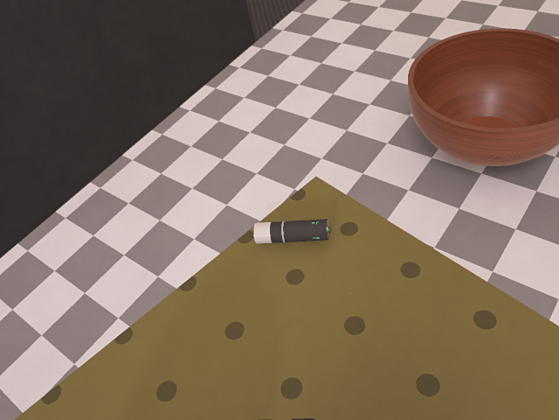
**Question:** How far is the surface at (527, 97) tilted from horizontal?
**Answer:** 46 degrees

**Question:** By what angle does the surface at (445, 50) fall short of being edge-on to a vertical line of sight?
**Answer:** 3 degrees

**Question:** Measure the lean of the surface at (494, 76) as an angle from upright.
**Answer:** 34 degrees

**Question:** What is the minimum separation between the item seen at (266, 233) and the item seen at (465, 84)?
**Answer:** 8.8 cm

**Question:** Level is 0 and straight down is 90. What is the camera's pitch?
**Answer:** 47 degrees

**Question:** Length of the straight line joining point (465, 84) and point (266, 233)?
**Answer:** 19.6 cm

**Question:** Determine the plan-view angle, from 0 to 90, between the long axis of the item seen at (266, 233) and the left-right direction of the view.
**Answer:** 4 degrees

